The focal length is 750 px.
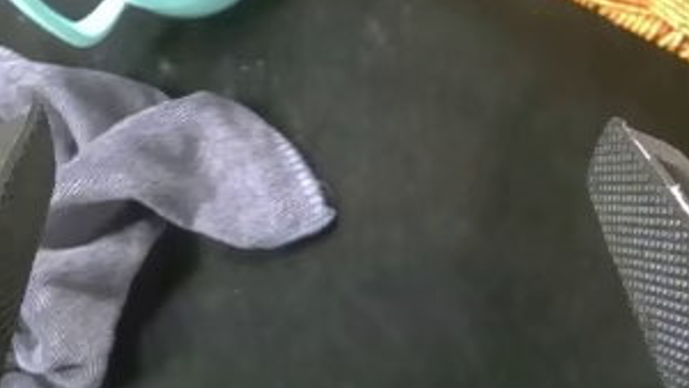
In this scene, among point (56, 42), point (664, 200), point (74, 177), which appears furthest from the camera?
point (56, 42)

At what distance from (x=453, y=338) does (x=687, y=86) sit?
0.12m

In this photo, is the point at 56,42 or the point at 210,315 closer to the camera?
the point at 210,315

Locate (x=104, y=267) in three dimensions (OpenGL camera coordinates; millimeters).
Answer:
(-86, -26, -261)

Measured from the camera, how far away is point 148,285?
0.28 meters

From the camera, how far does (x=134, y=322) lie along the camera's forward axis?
28.0 cm

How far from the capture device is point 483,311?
258mm

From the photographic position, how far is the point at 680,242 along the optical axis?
0.345ft

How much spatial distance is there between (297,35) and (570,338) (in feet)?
0.49

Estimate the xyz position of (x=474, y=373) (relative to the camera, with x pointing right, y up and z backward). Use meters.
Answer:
(0.042, -0.059, -0.254)

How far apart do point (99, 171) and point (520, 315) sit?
15.1 cm

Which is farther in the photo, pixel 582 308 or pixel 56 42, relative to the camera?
pixel 56 42

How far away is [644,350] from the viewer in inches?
9.70

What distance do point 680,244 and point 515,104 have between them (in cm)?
17.3

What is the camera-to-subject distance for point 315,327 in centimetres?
26.7

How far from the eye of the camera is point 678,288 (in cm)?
10.6

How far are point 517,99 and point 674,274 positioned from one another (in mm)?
173

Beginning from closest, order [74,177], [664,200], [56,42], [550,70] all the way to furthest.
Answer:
1. [664,200]
2. [74,177]
3. [550,70]
4. [56,42]

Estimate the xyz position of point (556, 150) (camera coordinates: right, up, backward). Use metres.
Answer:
(0.073, 0.015, -0.266)

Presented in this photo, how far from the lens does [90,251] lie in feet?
0.85

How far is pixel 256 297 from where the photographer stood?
0.27 m

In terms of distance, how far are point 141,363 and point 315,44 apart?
140mm

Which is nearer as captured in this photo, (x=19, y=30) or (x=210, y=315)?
(x=210, y=315)
